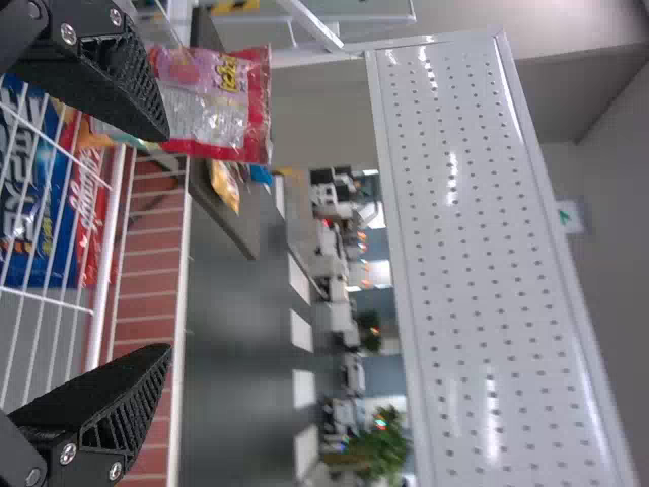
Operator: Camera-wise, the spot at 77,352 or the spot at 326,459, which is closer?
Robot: the spot at 77,352
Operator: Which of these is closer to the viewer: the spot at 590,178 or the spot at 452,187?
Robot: the spot at 452,187
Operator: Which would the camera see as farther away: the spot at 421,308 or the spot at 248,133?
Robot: the spot at 248,133
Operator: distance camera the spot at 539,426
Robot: 365 millimetres
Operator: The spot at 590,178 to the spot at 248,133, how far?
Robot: 2432 millimetres
